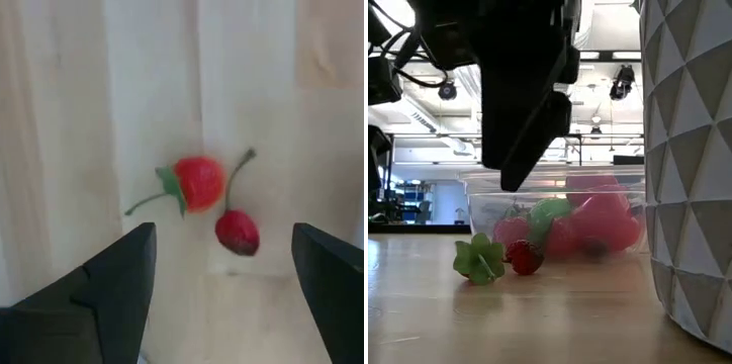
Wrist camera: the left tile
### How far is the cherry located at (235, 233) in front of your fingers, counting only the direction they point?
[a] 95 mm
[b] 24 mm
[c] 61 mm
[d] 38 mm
d

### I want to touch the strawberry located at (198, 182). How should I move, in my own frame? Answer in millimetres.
left by 12 mm, up by 3 mm and forward by 43 mm

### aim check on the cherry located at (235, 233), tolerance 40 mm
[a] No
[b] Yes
b

